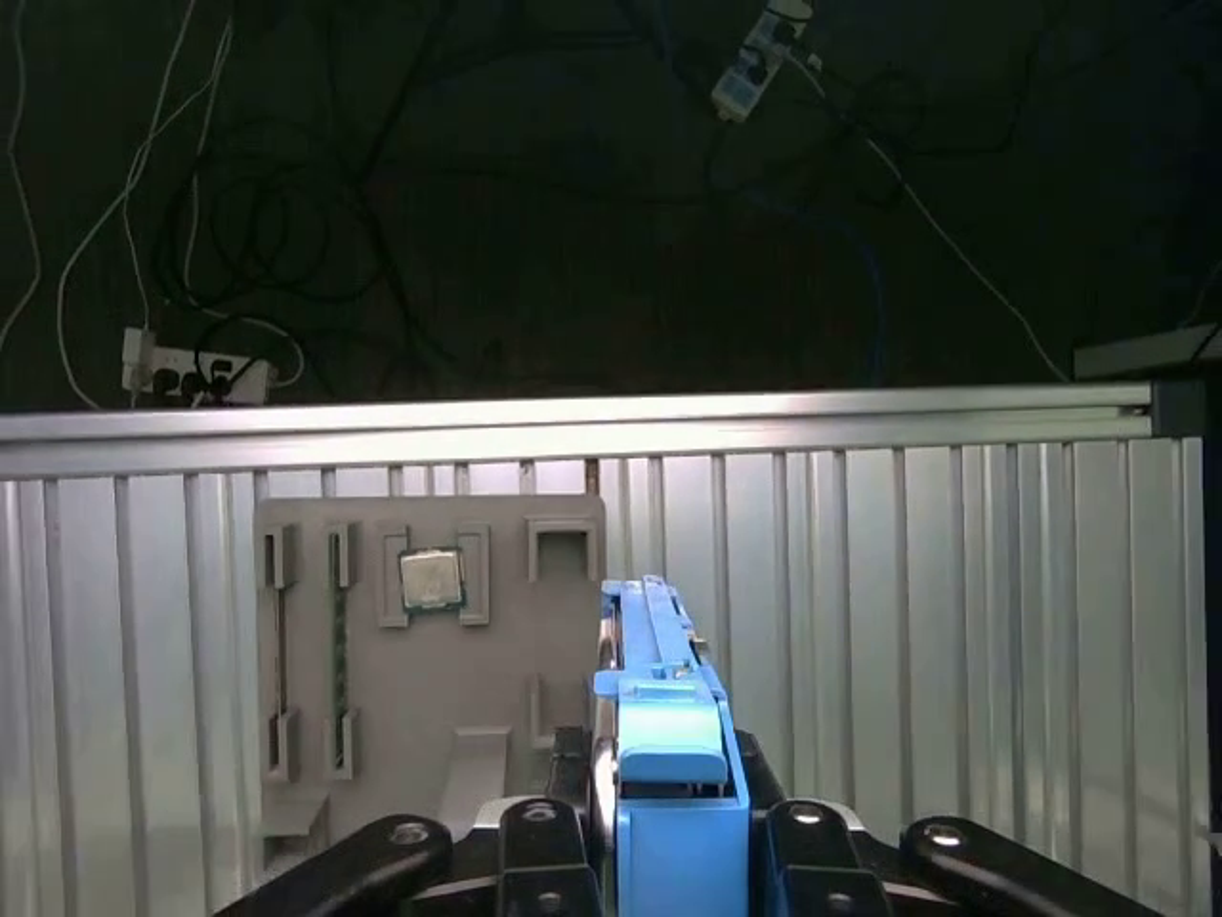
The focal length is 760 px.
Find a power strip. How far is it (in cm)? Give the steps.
Location: (155, 367)
Endpoints: (122, 358), (272, 381)
Size in pixels = √((272 − 122)² + (381 − 358)²) = 152 px
Real size ≈ 22.9 cm
Distance from the camera = focal length × real size ÷ size in pixels = 760 × 22.9 ÷ 152 = 114.5 cm
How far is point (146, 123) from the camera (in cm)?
123.5
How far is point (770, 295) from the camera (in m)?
1.338
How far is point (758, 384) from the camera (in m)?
1.337
